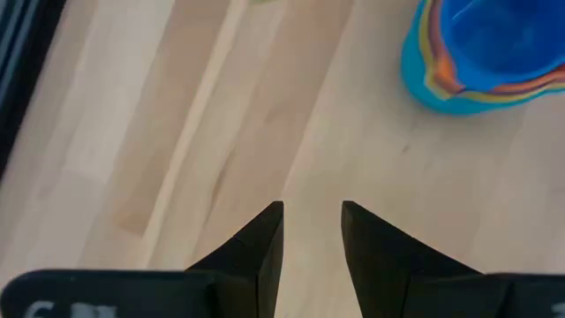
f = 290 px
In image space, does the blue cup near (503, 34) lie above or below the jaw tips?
In the photo, the blue cup near (503, 34) is above the jaw tips.

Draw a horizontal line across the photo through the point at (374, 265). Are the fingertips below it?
No.

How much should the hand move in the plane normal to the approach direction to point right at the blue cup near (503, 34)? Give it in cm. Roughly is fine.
Move the gripper 11 centimeters to the right and 7 centimeters up.

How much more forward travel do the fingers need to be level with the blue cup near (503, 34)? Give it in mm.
79 millimeters more.

